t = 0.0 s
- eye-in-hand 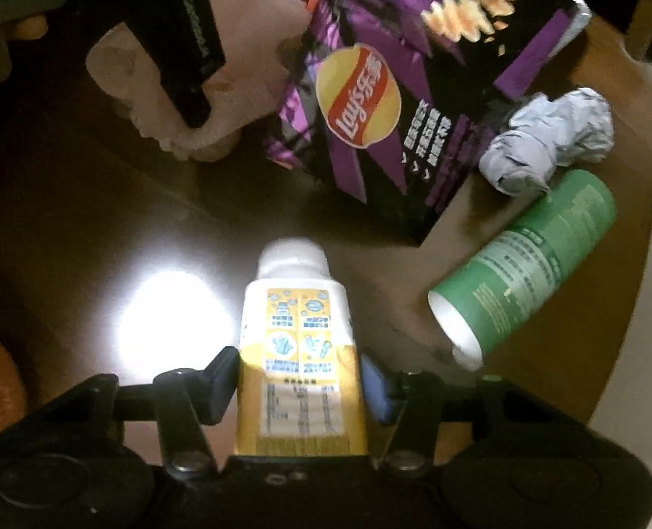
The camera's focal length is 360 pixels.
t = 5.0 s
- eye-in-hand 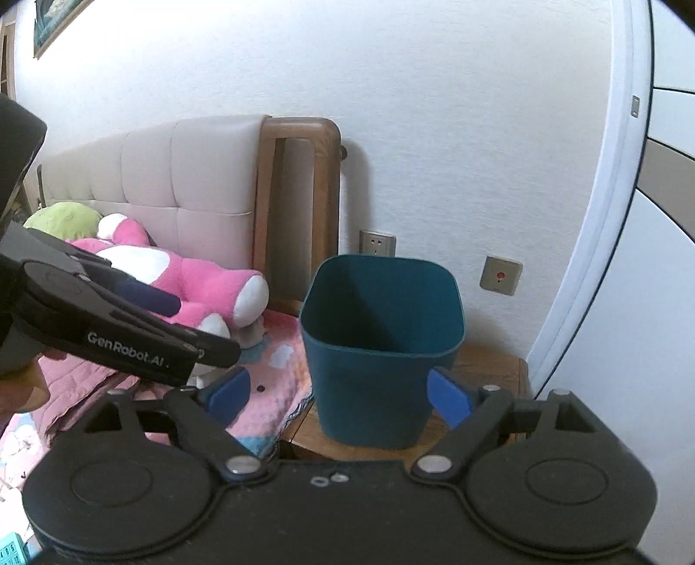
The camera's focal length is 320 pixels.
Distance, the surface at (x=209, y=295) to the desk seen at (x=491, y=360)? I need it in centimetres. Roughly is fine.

about 66 cm

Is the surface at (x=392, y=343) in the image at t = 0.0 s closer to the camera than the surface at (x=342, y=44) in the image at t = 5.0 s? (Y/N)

Y

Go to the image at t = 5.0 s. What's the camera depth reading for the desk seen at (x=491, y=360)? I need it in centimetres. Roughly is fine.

about 71 cm

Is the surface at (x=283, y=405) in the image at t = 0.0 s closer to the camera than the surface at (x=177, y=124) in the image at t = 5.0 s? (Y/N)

Y

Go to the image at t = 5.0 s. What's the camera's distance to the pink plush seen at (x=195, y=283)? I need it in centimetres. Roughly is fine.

about 64 cm

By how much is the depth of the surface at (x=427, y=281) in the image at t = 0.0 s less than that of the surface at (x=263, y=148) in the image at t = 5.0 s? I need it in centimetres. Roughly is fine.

35 cm

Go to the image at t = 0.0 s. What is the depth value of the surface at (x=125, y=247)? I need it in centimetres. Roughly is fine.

about 25 cm

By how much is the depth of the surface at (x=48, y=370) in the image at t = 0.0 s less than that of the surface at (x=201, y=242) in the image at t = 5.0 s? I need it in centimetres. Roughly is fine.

53 cm

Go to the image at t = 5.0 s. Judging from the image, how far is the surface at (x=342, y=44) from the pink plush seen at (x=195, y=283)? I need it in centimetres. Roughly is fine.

about 57 cm

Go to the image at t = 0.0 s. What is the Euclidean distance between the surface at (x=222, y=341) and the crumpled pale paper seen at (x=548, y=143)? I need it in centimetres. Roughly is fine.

about 28 cm

